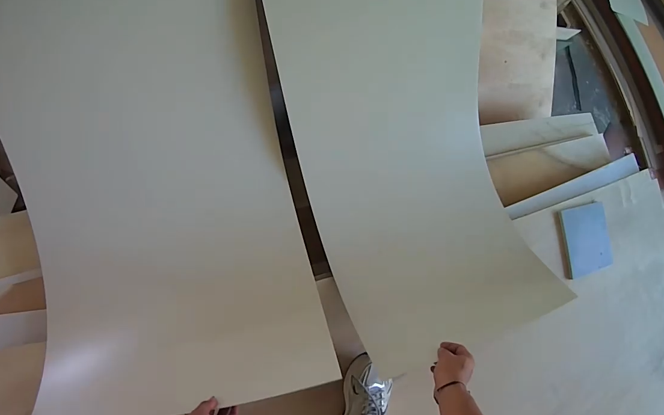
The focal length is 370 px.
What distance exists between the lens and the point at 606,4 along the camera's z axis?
4.950ft

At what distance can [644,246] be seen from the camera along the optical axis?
3.151ft

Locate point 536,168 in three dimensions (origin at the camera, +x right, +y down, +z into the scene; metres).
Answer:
(0.664, -0.128, 1.067)

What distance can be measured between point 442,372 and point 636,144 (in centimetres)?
190.9

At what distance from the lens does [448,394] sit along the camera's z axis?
503 mm

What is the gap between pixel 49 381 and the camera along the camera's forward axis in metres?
0.587

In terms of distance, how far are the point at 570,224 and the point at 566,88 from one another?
1084mm

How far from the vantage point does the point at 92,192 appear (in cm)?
66.5

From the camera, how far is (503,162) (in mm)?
1075

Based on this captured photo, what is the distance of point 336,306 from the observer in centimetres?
77.1

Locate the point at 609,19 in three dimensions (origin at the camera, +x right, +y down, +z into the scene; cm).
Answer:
(166.8, -110.9, 152.3)

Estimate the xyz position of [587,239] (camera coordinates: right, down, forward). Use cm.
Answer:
(77.7, 9.0, 92.9)

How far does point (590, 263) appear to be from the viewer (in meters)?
0.915

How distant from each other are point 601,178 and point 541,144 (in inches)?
10.11

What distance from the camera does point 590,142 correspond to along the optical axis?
115.7 cm
